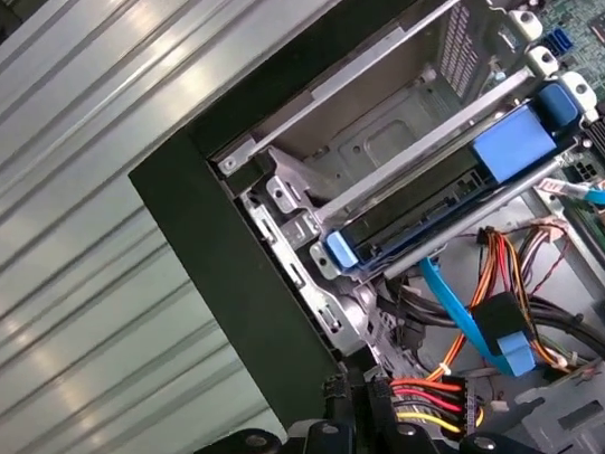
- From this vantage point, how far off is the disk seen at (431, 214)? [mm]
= 191
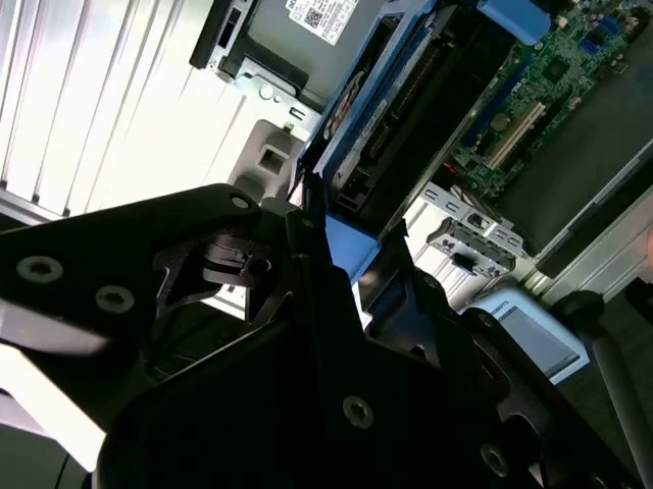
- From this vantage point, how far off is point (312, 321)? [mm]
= 79
